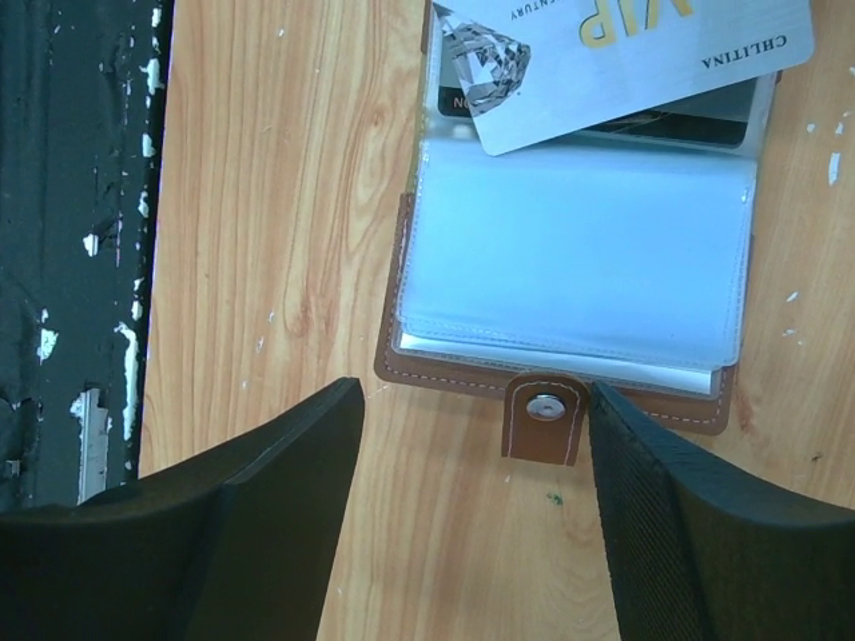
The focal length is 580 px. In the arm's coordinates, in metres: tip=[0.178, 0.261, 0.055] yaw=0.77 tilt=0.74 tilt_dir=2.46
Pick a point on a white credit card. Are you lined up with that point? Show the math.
White credit card: at (565, 63)
Where the gripper would land if lowered straight down: (478, 377)
Offset right in the image ≈ 0.024 m
Offset up in the image ≈ 0.087 m
Image right, in the arm's axes = (cos(yaw), sin(yaw)) = (cos(0.77), sin(0.77)) = (0.718, 0.696)
Image up, in the arm's axes = (-sin(yaw), cos(yaw)) = (-0.696, 0.718)
Move = offset right × image right + offset up × image up = 0.024 × (0.718, 0.696) + 0.087 × (-0.696, 0.718) = (-0.043, 0.079) m
Goal = tip + move = (0.178, 0.261) + (-0.043, 0.079) = (0.135, 0.340) m
Distance to move = √((-0.043)² + 0.079²) = 0.090 m
Lined up (within 0.02 m)? 0.090 ≥ 0.02, so no
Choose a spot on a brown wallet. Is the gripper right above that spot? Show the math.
Brown wallet: at (541, 434)
Where the gripper would land if lowered straight down: (478, 377)
Offset right in the image ≈ 0.019 m
Offset up in the image ≈ -0.014 m
Image right, in the arm's axes = (cos(yaw), sin(yaw)) = (cos(0.77), sin(0.77)) = (0.718, 0.696)
Image up, in the arm's axes = (-sin(yaw), cos(yaw)) = (-0.696, 0.718)
Move = offset right × image right + offset up × image up = 0.019 × (0.718, 0.696) + (-0.014) × (-0.696, 0.718) = (0.023, 0.003) m
Goal = tip + move = (0.178, 0.261) + (0.023, 0.003) = (0.201, 0.264) m
Distance to move = √(0.023² + 0.003²) = 0.023 m
Lined up (within 0.02 m)? 0.023 ≥ 0.02, so no
